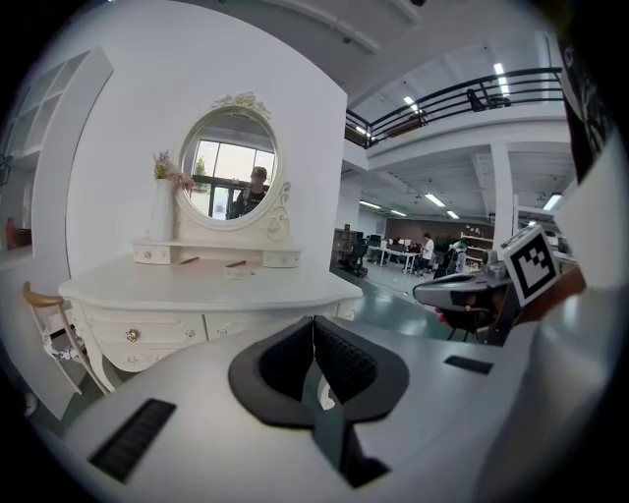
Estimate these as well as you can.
direct distance the spot at pixel column 300, row 149–the spot at pixel column 413, row 202 (millimeters): 5315
depth to the spot at pixel column 351, row 285 (millimeters): 544
viewer distance to the spot at pixel column 198, row 175 (millimeters): 534
range to the spot at pixel column 378, row 179 (millimeters): 3399
